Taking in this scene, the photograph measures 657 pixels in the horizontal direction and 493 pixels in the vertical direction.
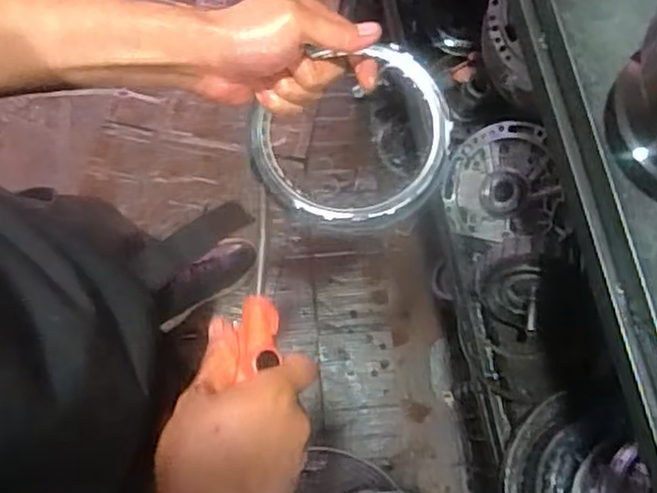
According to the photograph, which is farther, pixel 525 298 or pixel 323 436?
pixel 323 436

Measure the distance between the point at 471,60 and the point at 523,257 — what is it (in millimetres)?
340

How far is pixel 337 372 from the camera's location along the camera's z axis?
140.0 centimetres

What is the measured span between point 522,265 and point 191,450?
23.92 inches

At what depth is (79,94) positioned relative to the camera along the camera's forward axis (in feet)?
5.079

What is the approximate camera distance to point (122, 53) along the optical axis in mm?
434

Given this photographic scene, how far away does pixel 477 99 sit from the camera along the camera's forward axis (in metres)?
1.018

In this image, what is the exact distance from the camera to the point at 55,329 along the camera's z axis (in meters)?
0.357

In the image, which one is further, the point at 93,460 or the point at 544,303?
the point at 544,303

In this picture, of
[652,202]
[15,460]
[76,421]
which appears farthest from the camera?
[652,202]

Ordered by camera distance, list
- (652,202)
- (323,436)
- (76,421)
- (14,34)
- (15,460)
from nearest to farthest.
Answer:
1. (15,460)
2. (76,421)
3. (14,34)
4. (652,202)
5. (323,436)

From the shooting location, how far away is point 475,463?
135.6 cm

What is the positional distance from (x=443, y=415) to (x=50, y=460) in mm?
1174

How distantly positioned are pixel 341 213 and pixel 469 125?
53.7 cm

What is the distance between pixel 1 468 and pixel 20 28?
258 mm

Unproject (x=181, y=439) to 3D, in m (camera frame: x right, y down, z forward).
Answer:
(-0.077, 0.102, 0.375)

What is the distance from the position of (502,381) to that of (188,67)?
0.676m

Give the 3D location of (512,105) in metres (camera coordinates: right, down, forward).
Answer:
(0.260, -0.198, 0.964)

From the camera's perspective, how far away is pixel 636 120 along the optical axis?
585 mm

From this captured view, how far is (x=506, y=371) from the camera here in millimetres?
960

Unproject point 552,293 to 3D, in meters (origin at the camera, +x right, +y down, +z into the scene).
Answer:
(0.301, 0.063, 0.935)

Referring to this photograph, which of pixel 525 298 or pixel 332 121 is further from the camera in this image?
pixel 332 121

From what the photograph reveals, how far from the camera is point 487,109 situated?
3.302 ft
